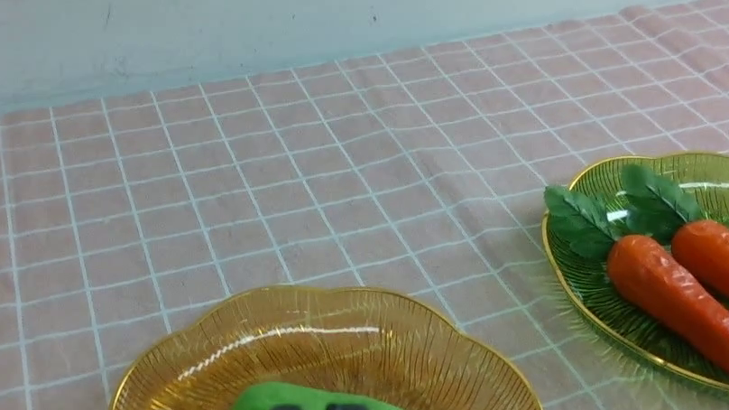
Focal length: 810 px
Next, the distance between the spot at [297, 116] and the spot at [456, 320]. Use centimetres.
About 27.7 cm, straight-line.
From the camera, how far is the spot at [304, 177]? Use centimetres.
Close to 66.5 cm.
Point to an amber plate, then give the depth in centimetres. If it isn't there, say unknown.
[440, 350], 49.4 cm
